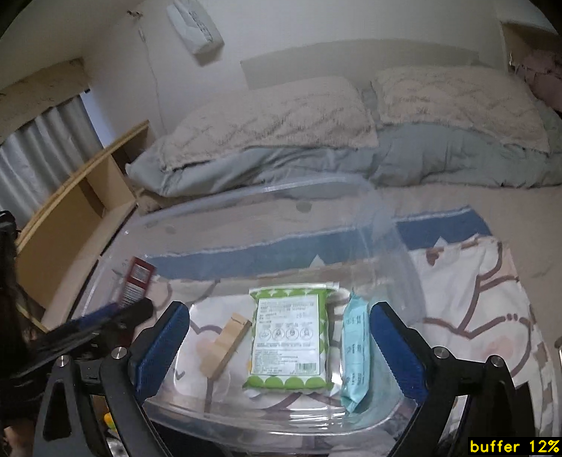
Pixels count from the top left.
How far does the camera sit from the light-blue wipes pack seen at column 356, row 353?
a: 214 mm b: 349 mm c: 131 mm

a

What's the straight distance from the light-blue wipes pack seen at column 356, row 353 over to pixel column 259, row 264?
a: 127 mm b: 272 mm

b

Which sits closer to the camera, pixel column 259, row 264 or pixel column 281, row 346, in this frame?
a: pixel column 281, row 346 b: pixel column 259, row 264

a

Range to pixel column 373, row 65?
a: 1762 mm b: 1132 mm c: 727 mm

c

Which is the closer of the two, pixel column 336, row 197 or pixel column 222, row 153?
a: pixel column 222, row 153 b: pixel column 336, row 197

b

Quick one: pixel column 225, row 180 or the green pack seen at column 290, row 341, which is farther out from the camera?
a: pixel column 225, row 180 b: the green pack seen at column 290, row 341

a

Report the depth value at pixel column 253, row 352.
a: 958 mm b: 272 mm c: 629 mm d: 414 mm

b

